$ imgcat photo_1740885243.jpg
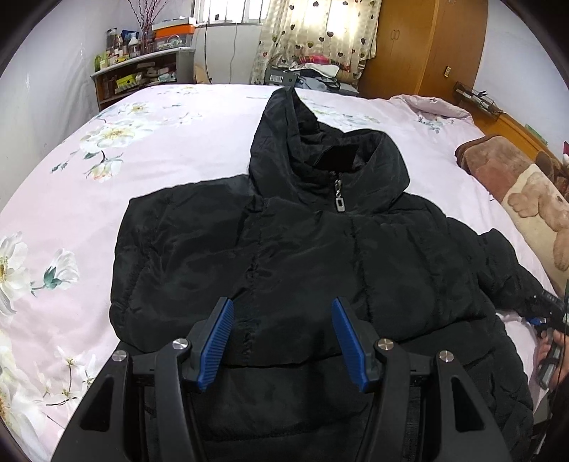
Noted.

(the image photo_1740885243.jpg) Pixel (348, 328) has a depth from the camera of 8.8 cm.
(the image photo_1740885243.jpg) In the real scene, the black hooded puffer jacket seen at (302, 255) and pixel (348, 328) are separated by 10.1 cm, point to point.
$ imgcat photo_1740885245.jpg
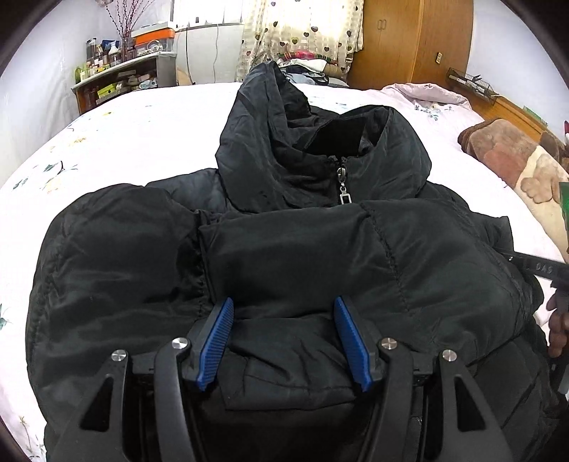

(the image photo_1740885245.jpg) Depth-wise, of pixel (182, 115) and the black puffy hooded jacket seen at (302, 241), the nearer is the black puffy hooded jacket seen at (302, 241).
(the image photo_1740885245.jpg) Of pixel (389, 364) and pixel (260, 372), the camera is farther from pixel (260, 372).
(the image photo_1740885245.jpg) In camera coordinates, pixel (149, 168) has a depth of 22.9 cm.
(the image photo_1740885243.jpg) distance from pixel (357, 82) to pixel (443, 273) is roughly 196.5 cm
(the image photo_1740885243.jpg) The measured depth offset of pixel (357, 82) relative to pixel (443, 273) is 123.7 cm.
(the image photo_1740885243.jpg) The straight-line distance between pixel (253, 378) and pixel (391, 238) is 19.8 cm.
